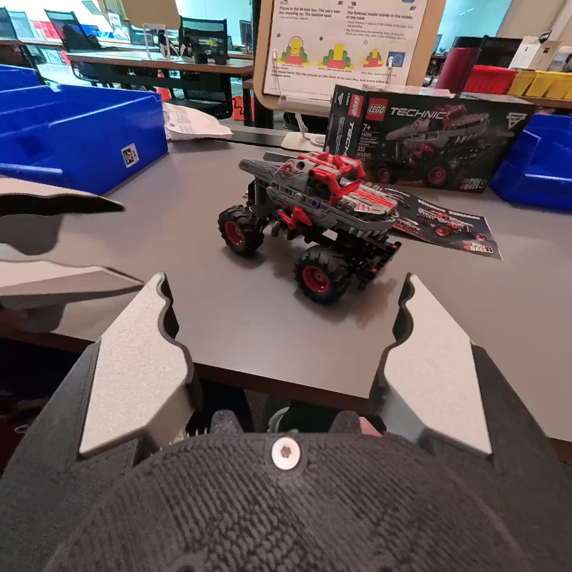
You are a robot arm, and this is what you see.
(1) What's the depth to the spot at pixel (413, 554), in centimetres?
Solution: ~3.8 centimetres
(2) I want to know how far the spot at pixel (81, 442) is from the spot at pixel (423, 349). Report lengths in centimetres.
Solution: ~9.5 centimetres
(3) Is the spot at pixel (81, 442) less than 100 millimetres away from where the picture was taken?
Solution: yes
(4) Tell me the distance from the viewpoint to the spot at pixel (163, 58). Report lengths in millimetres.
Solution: ~1564 millimetres
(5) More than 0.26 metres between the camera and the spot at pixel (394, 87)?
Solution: yes
